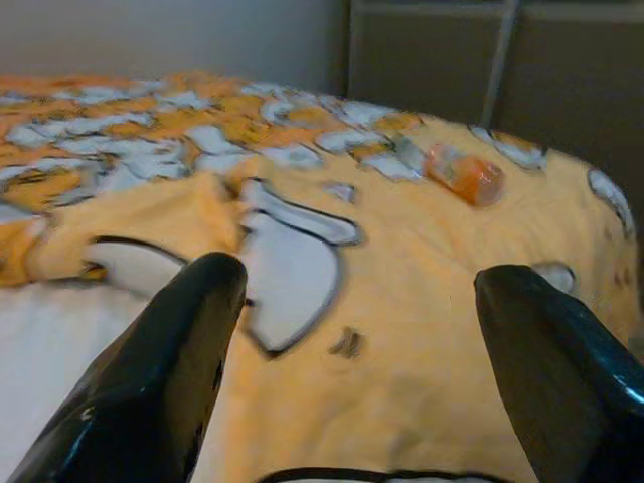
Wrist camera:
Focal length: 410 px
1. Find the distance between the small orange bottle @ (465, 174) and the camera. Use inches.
20.0 inches
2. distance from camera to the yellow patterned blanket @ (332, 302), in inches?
11.7 inches
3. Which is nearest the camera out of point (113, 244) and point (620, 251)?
Point (113, 244)
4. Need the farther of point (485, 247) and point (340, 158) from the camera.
Point (340, 158)
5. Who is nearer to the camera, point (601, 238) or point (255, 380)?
Point (255, 380)
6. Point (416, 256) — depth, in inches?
14.2 inches
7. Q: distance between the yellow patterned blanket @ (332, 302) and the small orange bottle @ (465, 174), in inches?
11.7 inches
